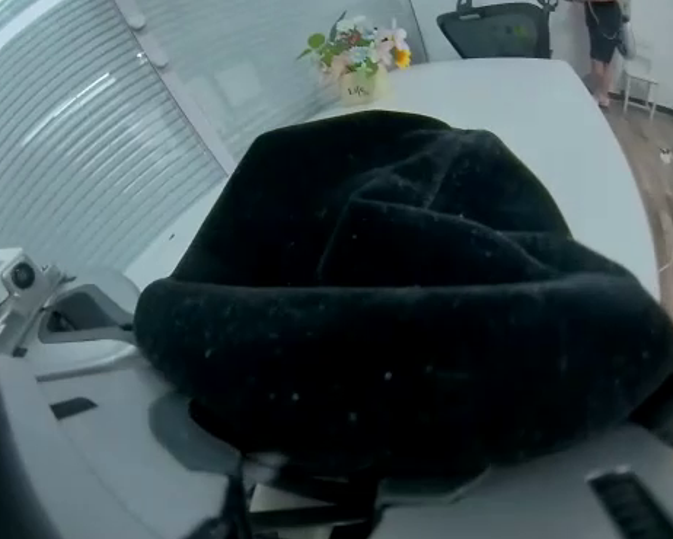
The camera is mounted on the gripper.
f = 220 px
What's the camera depth reading for pixel (223, 175)? Use cm. No need to be exact. Tell me briefly. -> That's 42 centimetres.
Of pixel (463, 105) and pixel (214, 88), which one is farther from the camera? Tell me briefly. -> Pixel (214, 88) lies farther out.
Range to pixel (373, 44)? Use cm. No need to be exact. Tell me briefly. -> Roughly 29 centimetres.
